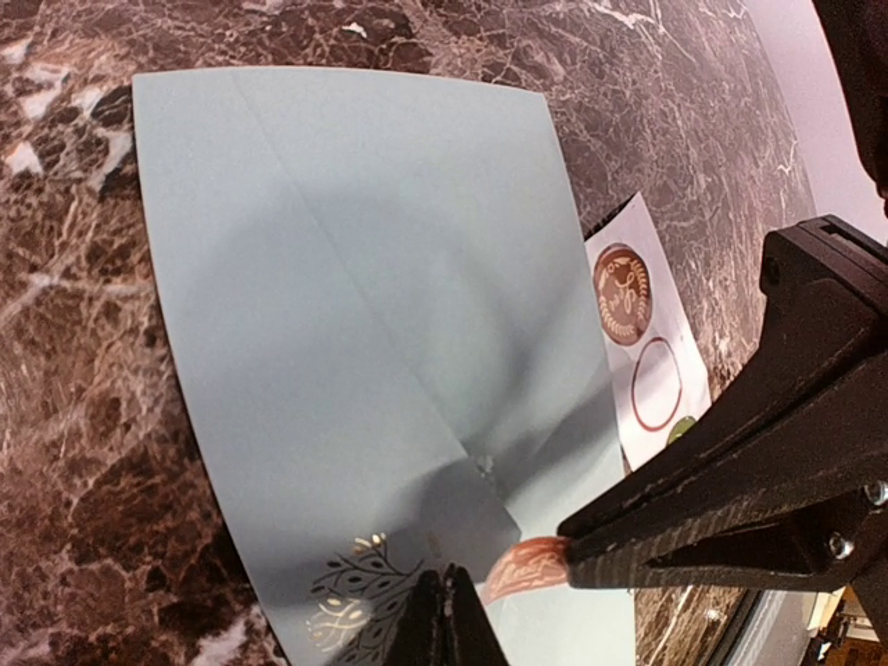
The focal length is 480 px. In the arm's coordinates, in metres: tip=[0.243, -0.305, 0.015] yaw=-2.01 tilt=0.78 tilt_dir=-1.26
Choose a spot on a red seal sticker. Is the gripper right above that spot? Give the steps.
Red seal sticker: at (522, 566)
Spot straight below the gripper: (430, 580)
Error right in the image ≈ 0.006 m
Error up in the image ≈ 0.009 m
Image right, in the arm's axes = (cos(yaw), sin(yaw)) = (cos(-2.01), sin(-2.01)) = (-0.425, -0.905)
Image up, in the arm's axes = (-sin(yaw), cos(yaw)) = (0.905, -0.425)
Move = error right × image right + error up × image up = 0.006 × (-0.425, -0.905) + 0.009 × (0.905, -0.425) = (0.006, -0.009) m
New position = tip + move = (0.243, -0.305) + (0.006, -0.009) = (0.249, -0.314) m
Distance to move = √(0.006² + (-0.009)²) = 0.011 m
Lined up (within 0.02 m)? 0.011 < 0.02, so yes
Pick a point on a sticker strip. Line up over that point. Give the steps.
Sticker strip: at (645, 336)
Spot straight below the gripper: (430, 580)
Error right in the image ≈ 0.090 m
Error up in the image ≈ 0.057 m
Image right, in the arm's axes = (cos(yaw), sin(yaw)) = (cos(-2.01), sin(-2.01)) = (-0.425, -0.905)
Image up, in the arm's axes = (-sin(yaw), cos(yaw)) = (0.905, -0.425)
Move = error right × image right + error up × image up = 0.090 × (-0.425, -0.905) + 0.057 × (0.905, -0.425) = (0.013, -0.106) m
New position = tip + move = (0.243, -0.305) + (0.013, -0.106) = (0.256, -0.411) m
Distance to move = √(0.013² + (-0.106)²) = 0.107 m
Lined up to begin with (within 0.02 m)? 0.107 ≥ 0.02, so no
